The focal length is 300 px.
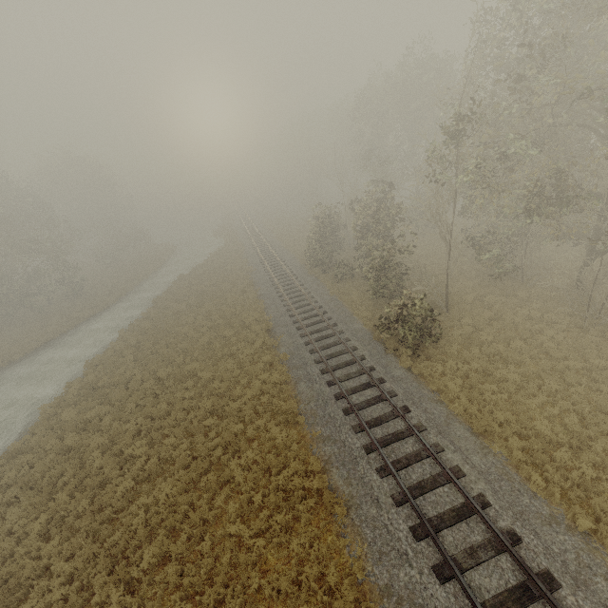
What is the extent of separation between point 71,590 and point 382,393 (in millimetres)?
12425

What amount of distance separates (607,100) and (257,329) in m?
19.5

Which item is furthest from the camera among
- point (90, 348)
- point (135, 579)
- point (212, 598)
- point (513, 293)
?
point (90, 348)

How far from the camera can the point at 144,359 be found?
21266mm

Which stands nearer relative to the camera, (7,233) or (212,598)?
(212,598)

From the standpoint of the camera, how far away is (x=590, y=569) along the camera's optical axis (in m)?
7.38

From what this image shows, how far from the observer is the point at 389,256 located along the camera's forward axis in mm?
19578

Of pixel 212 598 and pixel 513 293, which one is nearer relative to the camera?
pixel 212 598

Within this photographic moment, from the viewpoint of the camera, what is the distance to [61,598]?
9359 mm

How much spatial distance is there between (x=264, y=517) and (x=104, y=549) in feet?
18.2

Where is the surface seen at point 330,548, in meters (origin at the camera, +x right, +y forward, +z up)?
(0.79, 9.16, -7.37)

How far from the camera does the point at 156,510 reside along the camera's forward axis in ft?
37.3

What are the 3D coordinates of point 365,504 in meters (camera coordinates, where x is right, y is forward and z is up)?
(1.95, 9.70, -6.41)

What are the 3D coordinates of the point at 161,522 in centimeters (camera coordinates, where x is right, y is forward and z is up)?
(-517, 1107, -794)

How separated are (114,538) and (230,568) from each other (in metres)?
4.55

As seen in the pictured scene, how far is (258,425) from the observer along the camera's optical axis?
14.2 metres

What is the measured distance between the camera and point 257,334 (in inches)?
850

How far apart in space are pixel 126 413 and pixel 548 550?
59.1ft

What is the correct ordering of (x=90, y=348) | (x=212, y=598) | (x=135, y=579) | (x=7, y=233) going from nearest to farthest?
(x=212, y=598) → (x=135, y=579) → (x=90, y=348) → (x=7, y=233)

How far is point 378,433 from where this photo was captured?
38.5 feet

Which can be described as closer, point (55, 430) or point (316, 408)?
point (316, 408)

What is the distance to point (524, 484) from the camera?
30.7 feet

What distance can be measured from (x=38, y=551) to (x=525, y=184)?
1017 inches
